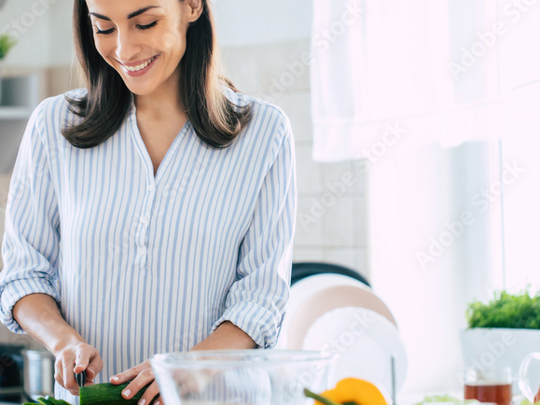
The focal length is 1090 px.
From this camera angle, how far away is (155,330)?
1604mm

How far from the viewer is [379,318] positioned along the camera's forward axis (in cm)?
219

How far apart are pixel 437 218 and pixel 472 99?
37cm

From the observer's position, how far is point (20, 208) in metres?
1.64

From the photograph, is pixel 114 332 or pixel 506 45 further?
pixel 506 45

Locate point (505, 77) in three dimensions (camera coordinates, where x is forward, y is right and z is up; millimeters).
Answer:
(2214, 476, 252)

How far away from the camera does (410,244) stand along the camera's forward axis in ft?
8.41

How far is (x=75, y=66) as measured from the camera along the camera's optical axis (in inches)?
73.7

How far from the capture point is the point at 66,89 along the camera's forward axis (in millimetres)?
3069

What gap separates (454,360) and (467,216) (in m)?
0.35

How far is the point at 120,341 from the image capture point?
5.29 feet

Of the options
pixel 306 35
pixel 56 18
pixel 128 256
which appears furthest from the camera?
pixel 56 18

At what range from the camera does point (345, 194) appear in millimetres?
2581

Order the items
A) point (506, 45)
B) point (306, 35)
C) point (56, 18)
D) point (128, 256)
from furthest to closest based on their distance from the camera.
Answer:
point (56, 18) > point (306, 35) > point (506, 45) > point (128, 256)

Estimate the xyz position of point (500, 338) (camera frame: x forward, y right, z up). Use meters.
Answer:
(1.90, 0.40, -0.23)

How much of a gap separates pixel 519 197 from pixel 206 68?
99cm

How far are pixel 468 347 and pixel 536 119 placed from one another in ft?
1.60

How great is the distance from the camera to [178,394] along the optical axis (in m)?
1.10

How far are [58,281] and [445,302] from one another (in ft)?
3.80

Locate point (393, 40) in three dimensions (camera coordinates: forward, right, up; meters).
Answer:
(2.44, 0.27, 0.36)

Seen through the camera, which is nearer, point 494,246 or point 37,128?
point 37,128

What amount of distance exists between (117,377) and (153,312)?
0.92ft

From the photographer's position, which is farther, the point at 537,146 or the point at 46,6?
the point at 46,6
